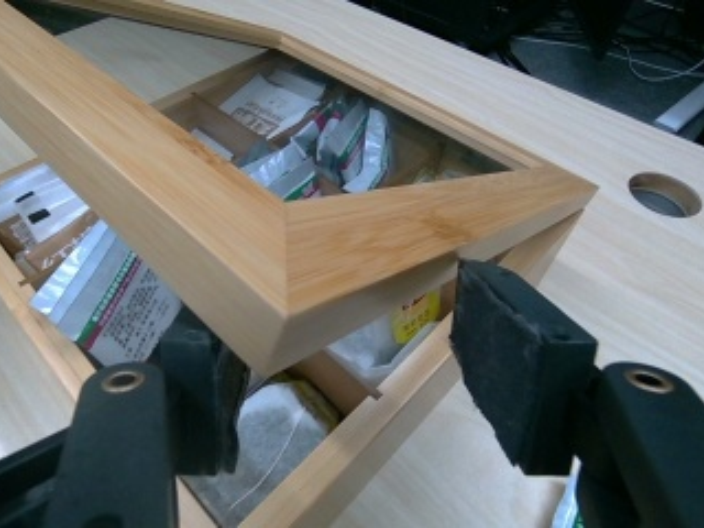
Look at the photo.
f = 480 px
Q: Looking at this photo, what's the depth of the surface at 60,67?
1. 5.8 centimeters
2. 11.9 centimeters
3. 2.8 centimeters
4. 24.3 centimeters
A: 2. 11.9 centimeters
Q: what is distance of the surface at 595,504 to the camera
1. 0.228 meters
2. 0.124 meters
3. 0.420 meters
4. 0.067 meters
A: 4. 0.067 meters
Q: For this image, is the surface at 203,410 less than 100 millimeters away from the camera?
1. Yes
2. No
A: 1. Yes
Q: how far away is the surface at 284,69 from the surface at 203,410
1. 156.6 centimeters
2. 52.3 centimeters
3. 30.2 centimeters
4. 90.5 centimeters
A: 3. 30.2 centimeters
